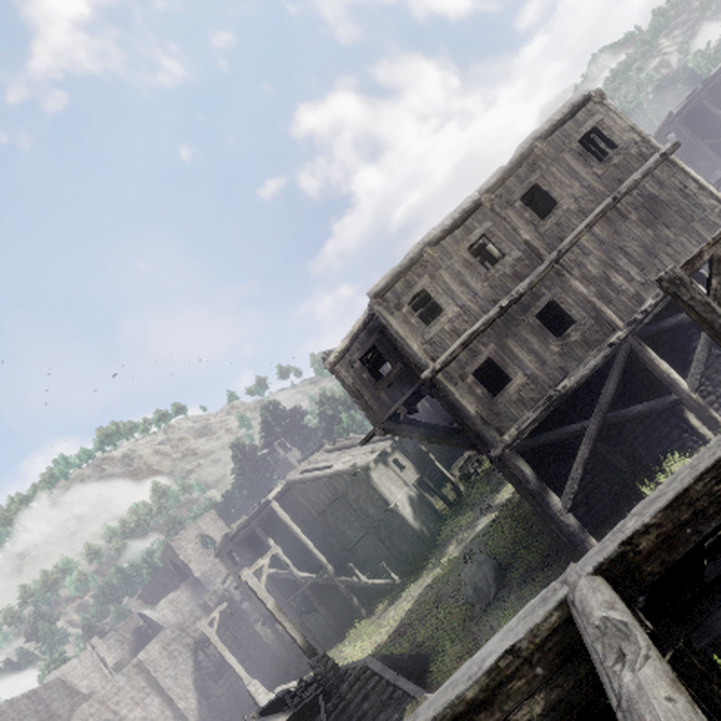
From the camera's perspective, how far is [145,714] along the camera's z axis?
37930mm

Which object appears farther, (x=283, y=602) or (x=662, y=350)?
(x=283, y=602)

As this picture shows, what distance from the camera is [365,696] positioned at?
57.4ft

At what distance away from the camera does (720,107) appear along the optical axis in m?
42.3

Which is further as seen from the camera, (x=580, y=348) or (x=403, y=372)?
(x=403, y=372)

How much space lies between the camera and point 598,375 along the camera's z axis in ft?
57.0

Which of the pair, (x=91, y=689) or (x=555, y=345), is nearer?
(x=555, y=345)

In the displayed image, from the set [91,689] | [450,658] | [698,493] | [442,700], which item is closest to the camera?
[698,493]

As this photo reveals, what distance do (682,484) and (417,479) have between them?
34459 mm

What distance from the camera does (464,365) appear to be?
16.0 metres

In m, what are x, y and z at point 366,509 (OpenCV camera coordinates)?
(0.55, 9.21, 36.02)

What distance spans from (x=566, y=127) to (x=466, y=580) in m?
15.2

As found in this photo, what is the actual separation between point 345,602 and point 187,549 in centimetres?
3426

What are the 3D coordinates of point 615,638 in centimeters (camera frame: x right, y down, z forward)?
(170, 185, 371)

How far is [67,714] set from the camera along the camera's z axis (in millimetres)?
52954

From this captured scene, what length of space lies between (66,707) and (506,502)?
46.6m

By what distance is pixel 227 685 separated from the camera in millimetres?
40055

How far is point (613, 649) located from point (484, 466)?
35.4 meters

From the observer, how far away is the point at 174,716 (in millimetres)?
38361

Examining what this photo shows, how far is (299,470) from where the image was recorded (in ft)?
130

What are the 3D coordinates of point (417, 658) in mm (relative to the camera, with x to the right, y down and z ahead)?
(1946, 9740, 18978)

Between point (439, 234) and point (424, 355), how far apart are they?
140 inches

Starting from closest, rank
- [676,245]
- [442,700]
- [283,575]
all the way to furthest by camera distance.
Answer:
[442,700] < [676,245] < [283,575]
